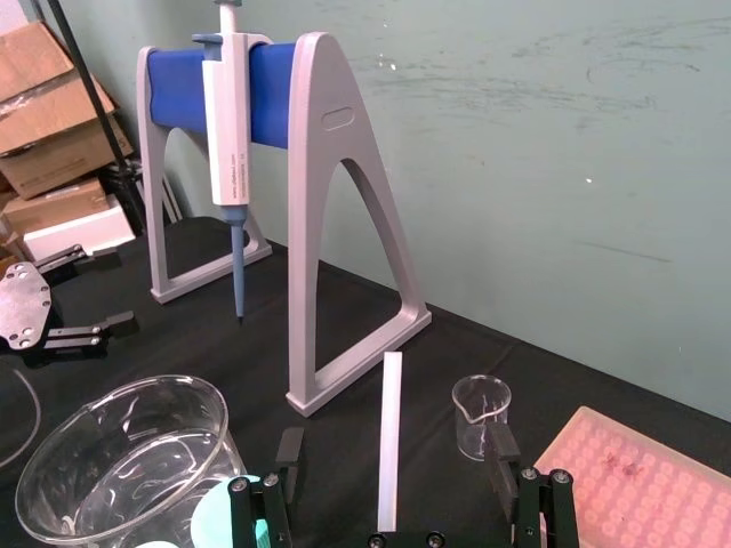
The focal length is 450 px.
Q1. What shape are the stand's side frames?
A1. Like a letter A

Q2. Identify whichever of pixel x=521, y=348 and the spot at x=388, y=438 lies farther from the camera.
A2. Pixel x=521, y=348.

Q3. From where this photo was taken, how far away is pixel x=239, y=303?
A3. 0.39 metres.

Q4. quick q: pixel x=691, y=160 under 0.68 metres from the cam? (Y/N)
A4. Y.

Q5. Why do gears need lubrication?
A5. Lubrication reduces friction and wear between the gear teeth.

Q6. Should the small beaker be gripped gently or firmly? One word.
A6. Gently

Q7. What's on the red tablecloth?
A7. The cloth is black; it holds lab equipment.

